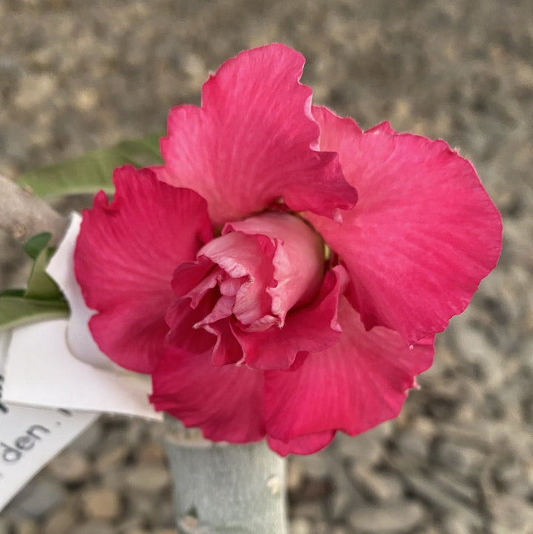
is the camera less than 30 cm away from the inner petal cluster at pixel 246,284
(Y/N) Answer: Y
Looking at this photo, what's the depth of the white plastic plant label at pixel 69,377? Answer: 19 cm
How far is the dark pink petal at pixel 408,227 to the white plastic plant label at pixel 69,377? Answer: 7 cm
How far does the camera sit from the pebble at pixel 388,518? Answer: 35 cm
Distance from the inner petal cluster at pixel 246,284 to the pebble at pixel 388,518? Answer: 21 cm
